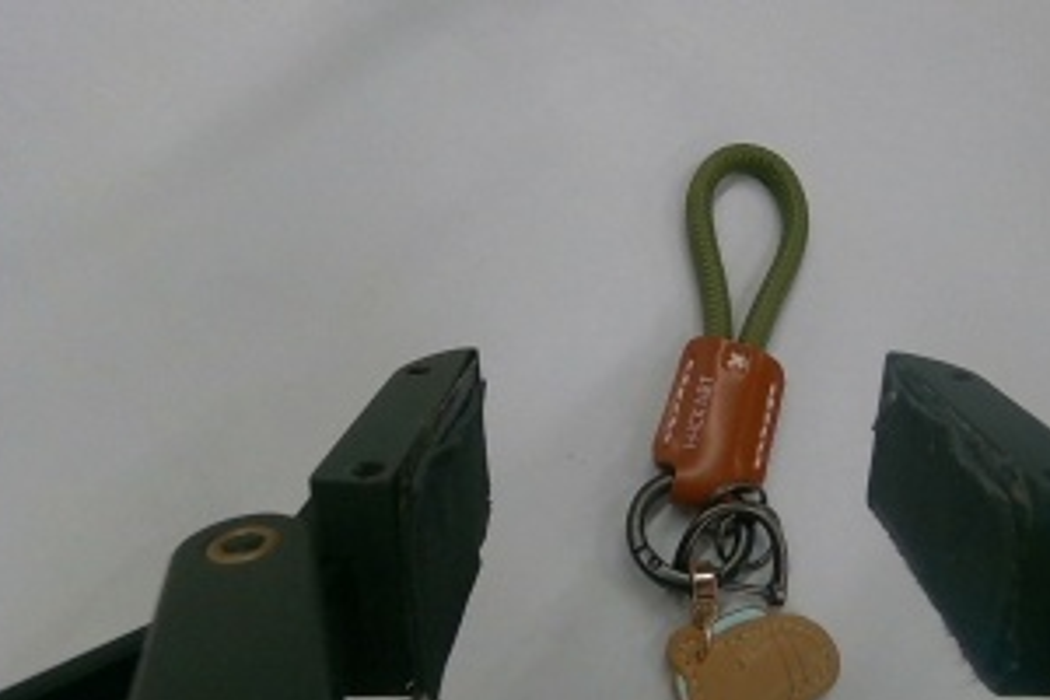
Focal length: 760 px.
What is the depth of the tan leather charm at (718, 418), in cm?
17.6
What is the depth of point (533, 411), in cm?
17.9
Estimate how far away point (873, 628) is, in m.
0.170
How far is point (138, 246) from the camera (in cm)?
18.2
